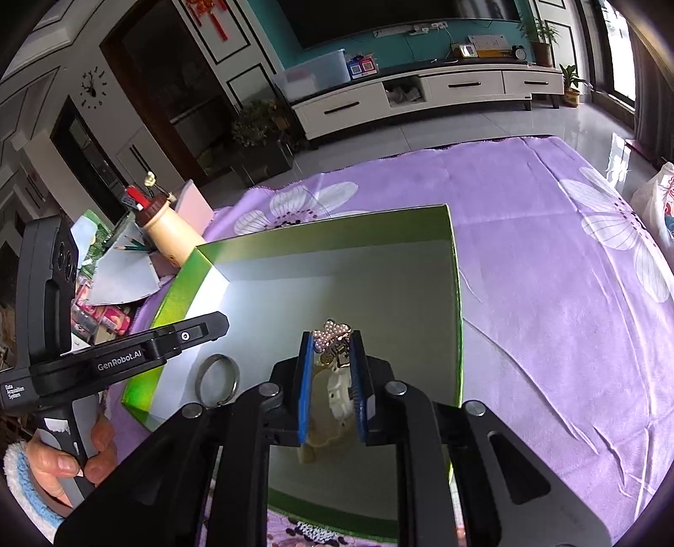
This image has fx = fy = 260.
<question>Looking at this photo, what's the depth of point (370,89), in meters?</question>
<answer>Looking through the camera, point (370,89) is about 1.30 m away.</answer>
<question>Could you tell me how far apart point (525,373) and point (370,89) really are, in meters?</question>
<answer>The actual distance between point (525,373) and point (370,89) is close to 1.68 m.</answer>
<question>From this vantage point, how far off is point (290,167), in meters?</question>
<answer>In camera coordinates, point (290,167) has a depth of 1.61 m.</answer>
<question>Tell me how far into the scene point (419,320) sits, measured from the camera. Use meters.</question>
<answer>The range from the camera to point (419,320) is 0.20 m.</answer>
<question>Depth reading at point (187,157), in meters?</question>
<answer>From where the picture was taken, point (187,157) is about 2.18 m away.</answer>
